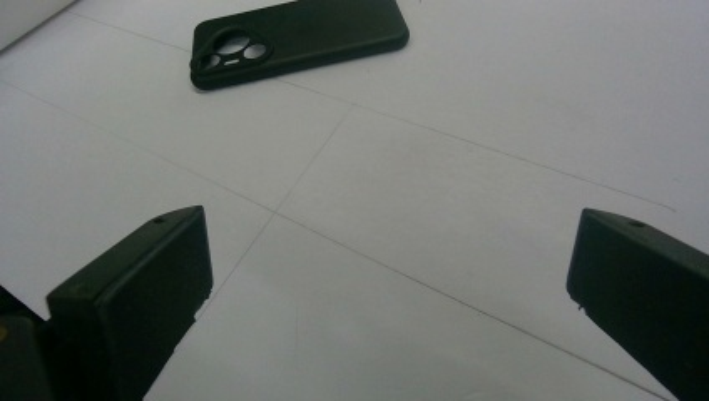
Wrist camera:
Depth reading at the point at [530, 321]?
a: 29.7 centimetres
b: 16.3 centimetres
b
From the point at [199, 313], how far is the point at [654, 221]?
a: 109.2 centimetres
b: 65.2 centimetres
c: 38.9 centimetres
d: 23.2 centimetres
d
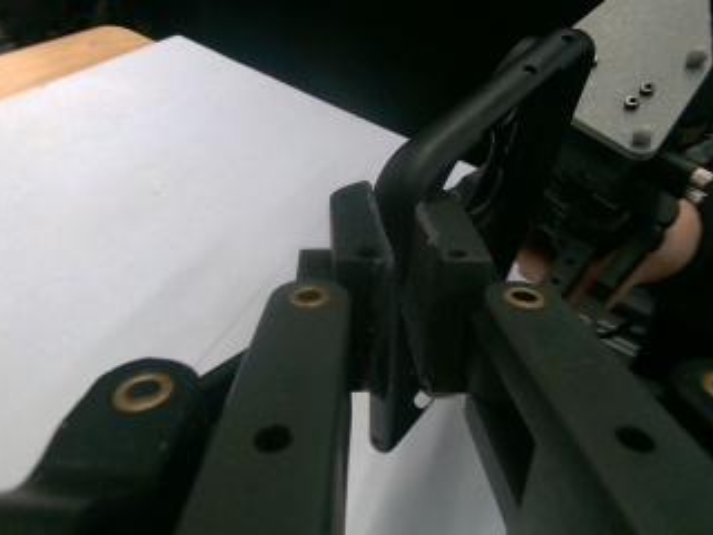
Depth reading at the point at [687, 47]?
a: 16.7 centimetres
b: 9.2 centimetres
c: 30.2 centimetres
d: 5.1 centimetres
a
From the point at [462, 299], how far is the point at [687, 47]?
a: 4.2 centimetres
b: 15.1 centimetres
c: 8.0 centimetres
b
